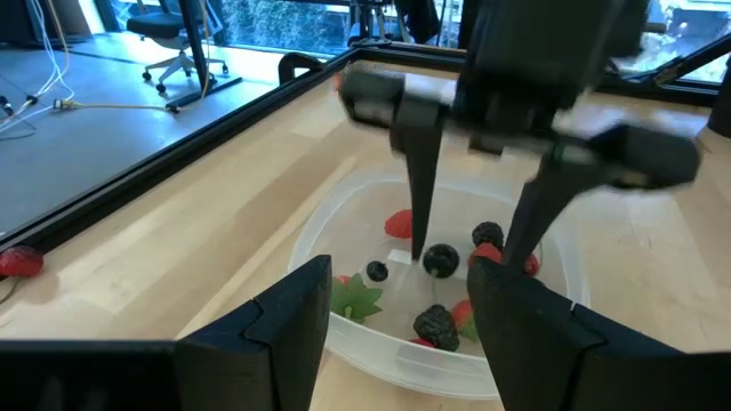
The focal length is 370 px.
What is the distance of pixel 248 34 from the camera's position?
129.72 inches

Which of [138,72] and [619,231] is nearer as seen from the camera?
[619,231]

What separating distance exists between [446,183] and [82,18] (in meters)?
4.125

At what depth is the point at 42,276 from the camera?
10.14 inches

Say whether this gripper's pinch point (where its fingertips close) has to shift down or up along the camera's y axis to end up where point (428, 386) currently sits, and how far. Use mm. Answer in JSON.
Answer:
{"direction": "down", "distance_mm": 62}

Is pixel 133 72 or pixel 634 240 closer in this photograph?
pixel 634 240

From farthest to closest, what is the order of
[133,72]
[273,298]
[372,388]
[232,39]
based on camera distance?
[232,39] → [133,72] → [372,388] → [273,298]

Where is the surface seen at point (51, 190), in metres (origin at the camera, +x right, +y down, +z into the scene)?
(-1.414, -0.084, 1.634)

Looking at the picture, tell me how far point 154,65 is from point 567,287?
3.213 m

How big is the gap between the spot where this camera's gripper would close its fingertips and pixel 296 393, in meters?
0.047

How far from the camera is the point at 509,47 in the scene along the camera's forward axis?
156 mm

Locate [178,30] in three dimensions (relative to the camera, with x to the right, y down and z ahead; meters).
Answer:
(-1.273, -1.199, 2.458)

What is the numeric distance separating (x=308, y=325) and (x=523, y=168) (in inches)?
14.80

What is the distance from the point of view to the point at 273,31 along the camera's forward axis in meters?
3.239

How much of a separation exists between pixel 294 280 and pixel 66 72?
379.2cm

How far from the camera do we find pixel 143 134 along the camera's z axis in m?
2.090

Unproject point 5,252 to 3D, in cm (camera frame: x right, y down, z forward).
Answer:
(-24.7, 3.0, 24.9)

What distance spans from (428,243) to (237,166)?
221mm

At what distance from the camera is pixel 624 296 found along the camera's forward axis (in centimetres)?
26.0

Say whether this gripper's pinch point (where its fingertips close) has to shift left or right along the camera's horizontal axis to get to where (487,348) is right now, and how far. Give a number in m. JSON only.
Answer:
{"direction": "right", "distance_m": 0.020}

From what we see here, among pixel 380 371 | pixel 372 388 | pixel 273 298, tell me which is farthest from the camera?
pixel 372 388

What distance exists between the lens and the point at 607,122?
1.661ft

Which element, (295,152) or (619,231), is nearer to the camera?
(619,231)

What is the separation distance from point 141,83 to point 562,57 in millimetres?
3229

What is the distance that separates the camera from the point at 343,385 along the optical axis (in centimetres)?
20.2

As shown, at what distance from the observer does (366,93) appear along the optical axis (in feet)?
0.618

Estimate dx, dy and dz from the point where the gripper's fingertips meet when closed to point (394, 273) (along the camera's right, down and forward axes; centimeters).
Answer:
(0.9, 2.8, 15.8)
